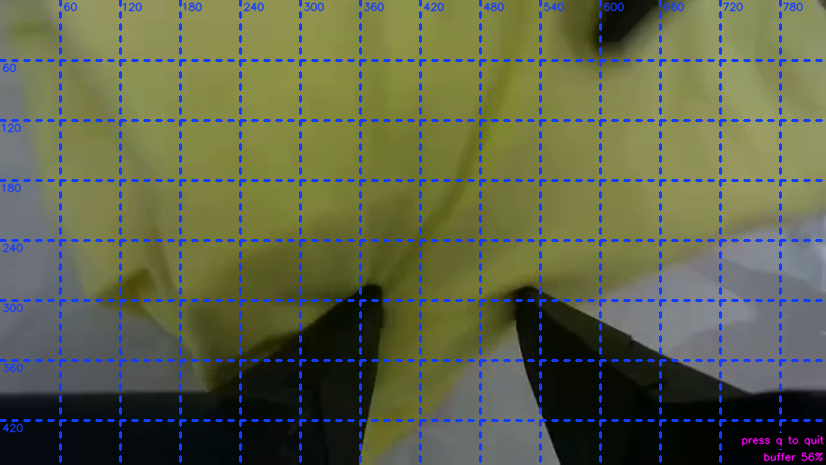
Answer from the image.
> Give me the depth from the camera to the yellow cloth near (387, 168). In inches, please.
4.5 inches.
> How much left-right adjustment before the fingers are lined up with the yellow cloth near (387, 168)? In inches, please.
0.7 inches to the left.
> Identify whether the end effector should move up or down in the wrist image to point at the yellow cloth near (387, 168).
Up.
